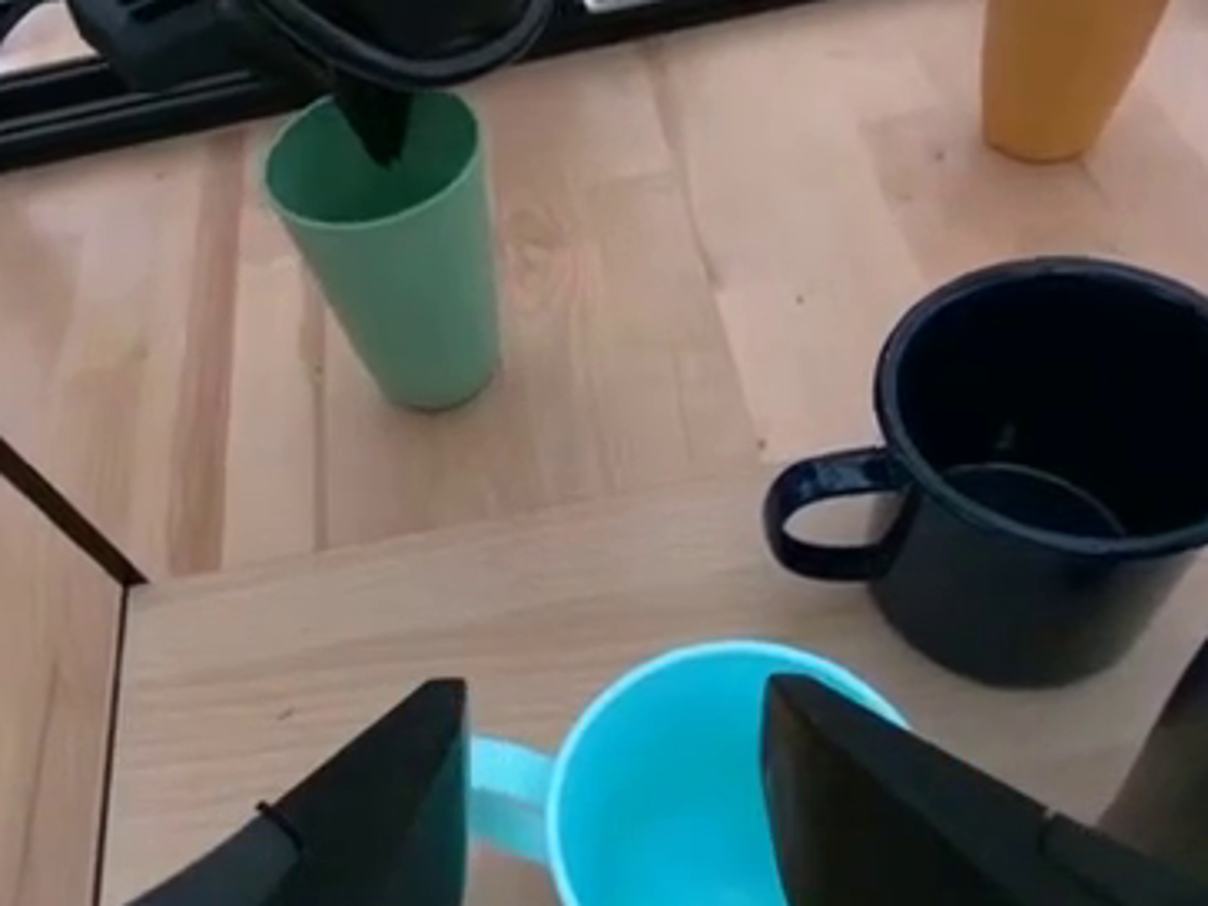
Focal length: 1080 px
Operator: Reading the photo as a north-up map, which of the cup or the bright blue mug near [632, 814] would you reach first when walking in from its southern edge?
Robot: the bright blue mug
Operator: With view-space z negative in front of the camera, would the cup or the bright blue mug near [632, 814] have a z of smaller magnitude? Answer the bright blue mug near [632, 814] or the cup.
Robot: the bright blue mug
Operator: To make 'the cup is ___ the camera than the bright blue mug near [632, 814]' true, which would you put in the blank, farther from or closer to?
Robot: farther from
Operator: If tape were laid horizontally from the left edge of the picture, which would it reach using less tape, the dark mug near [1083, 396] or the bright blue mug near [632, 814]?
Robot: the bright blue mug
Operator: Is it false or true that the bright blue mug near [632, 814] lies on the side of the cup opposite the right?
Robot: false
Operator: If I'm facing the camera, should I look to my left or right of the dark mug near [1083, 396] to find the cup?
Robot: right
